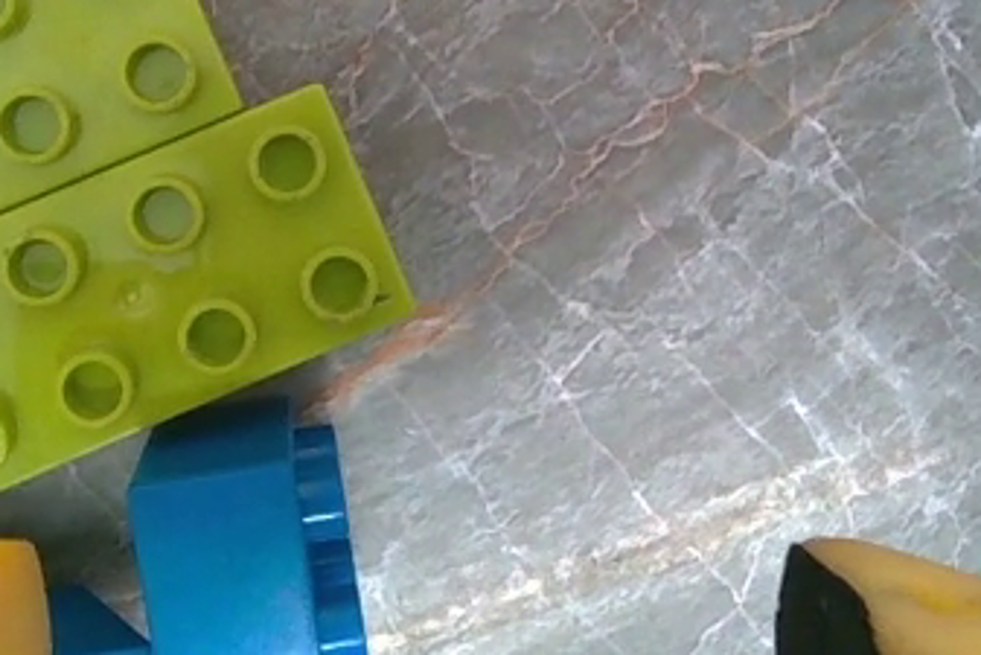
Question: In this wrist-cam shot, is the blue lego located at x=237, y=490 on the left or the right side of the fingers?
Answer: left

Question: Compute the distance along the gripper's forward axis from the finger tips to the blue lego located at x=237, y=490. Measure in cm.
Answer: 3.3 centimeters

